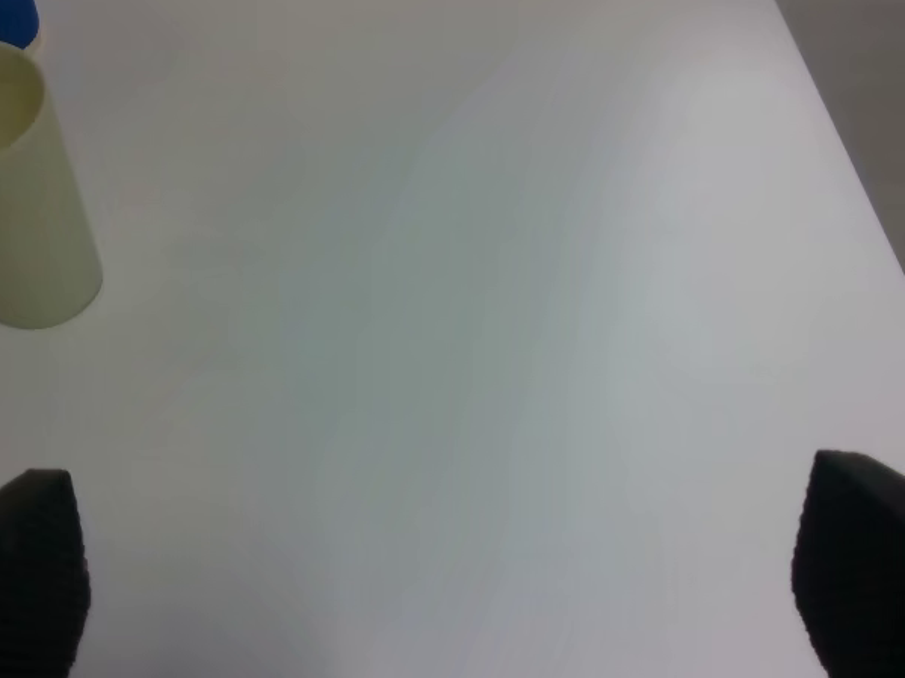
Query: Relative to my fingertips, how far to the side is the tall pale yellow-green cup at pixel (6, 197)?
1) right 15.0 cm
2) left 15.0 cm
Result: 2) left 15.0 cm
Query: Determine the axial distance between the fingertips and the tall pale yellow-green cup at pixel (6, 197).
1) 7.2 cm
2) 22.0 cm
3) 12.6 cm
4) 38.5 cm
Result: 2) 22.0 cm
